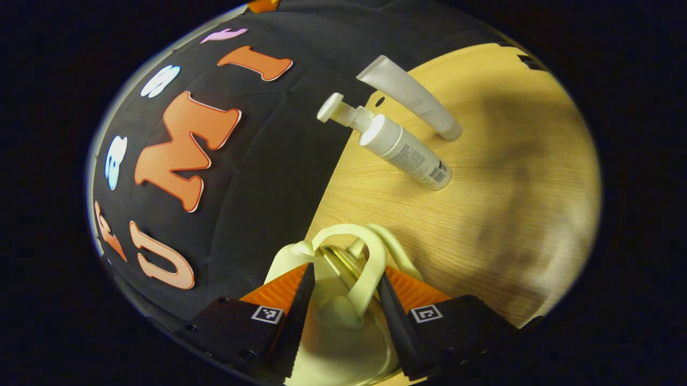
Input: What's the camera depth reading for the spot at pixel (331,87)? Tell me briefly.
Output: About 626 mm.
Input: What's the depth of the spot at pixel (302,146) in this frame? Tell me briefly.
Output: Its depth is about 609 mm.
Input: Looking at this photo, what's the depth of the spot at pixel (321,284)? Tell me briefly.
Output: That's 131 mm.
Input: How far does the spot at pixel (310,253) lie from the point of view of this shot? Tell me briefly.
Output: Roughly 175 mm.
Input: Report the depth value at the spot at pixel (399,148). Tell me briefly.
Output: 184 mm, roughly.
Input: how far is the spot at pixel (331,87) from the spot at pixel (310,253) in real life
Tell me briefly.
Output: Around 771 mm, point to point.
Input: Range to the spot at pixel (236,109)? Tell me briefly.
Output: The depth is 443 mm.
